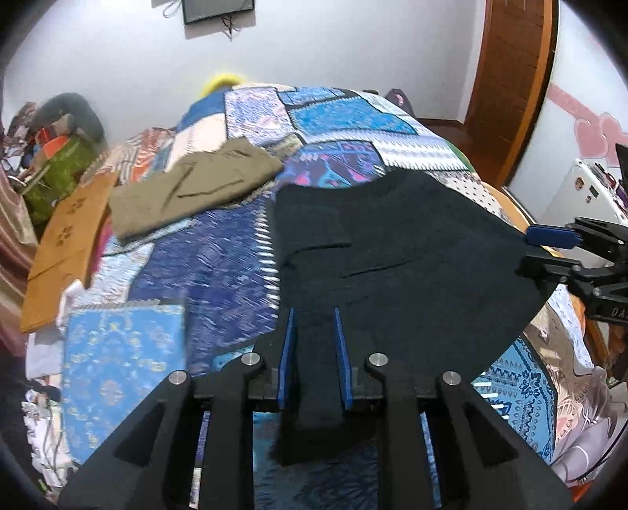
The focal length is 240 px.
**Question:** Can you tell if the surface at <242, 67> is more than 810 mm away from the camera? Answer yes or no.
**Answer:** yes

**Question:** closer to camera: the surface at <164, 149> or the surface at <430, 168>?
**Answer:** The surface at <430, 168> is the nearer one.

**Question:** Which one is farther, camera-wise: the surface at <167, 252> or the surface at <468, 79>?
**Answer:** That would be the surface at <468, 79>.

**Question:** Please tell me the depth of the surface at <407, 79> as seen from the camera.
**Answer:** That's 1458 mm.

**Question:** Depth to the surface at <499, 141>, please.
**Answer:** Approximately 1455 mm.

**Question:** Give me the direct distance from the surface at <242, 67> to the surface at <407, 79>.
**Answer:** Estimated: 1259 mm.

